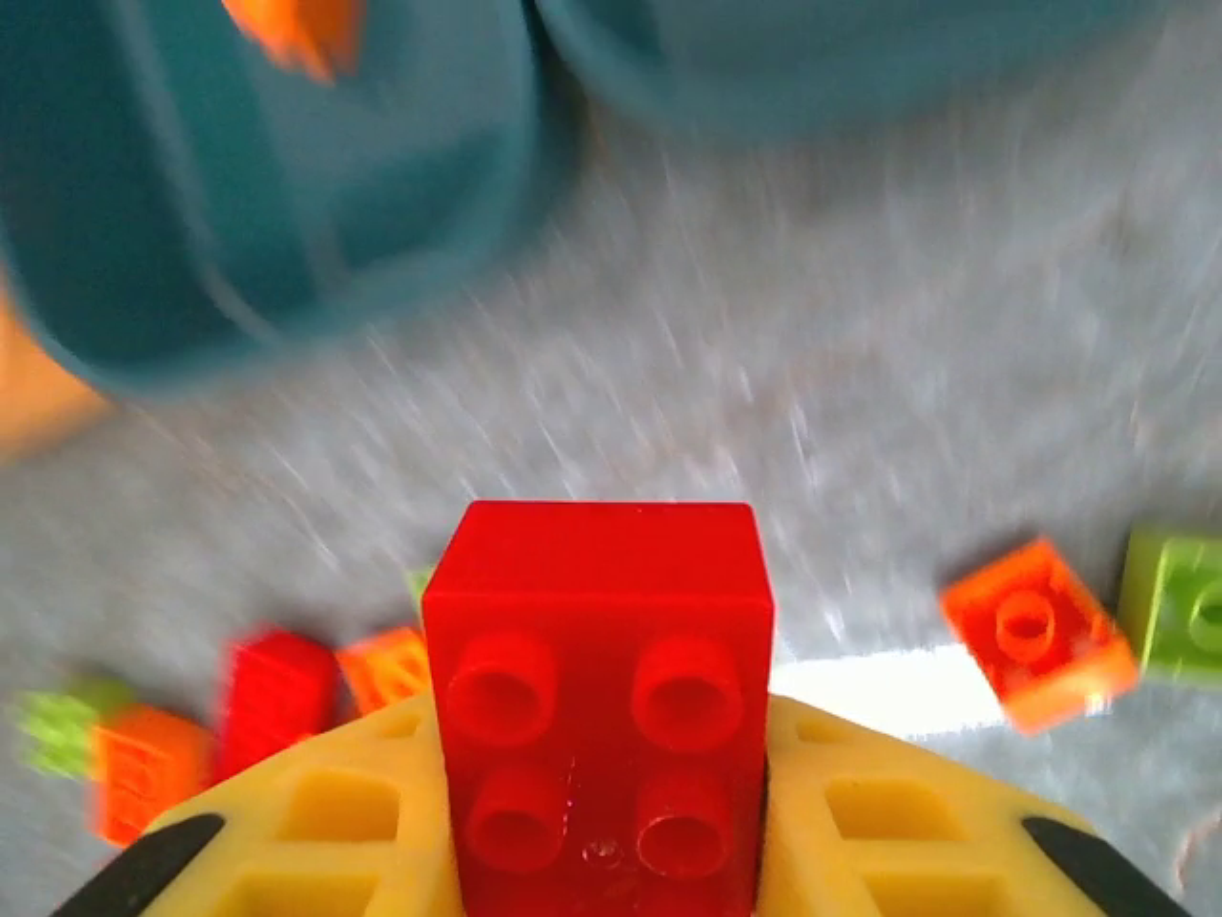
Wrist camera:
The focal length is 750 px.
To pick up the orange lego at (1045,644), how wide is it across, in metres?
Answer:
0.032 metres.
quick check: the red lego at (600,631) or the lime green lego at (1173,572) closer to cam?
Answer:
The red lego.
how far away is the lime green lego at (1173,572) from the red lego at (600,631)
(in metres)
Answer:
0.172 metres.
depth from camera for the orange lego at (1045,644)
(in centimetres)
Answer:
18.3 centimetres.
